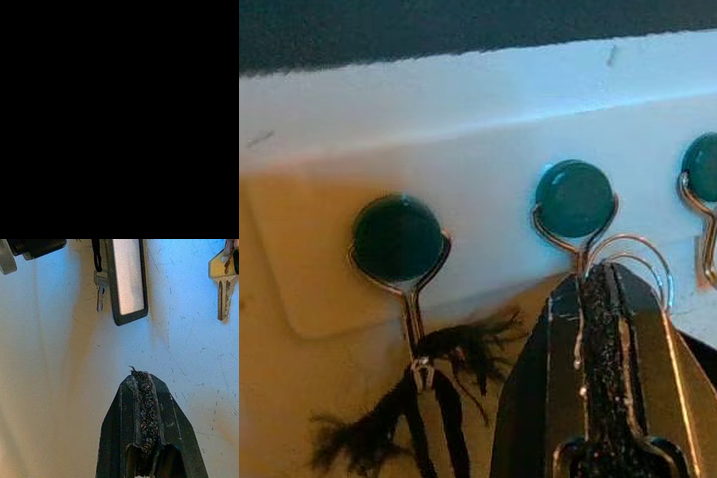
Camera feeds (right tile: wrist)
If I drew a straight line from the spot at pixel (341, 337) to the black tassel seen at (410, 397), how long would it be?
2.1 cm

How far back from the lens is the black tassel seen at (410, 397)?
11.5 cm

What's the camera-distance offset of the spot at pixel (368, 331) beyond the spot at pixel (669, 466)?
4.8 cm

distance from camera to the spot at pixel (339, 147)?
9.7 cm

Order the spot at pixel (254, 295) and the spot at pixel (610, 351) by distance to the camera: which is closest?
the spot at pixel (610, 351)

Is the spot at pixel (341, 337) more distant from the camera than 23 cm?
no

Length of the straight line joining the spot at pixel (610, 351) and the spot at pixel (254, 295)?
6.8 cm

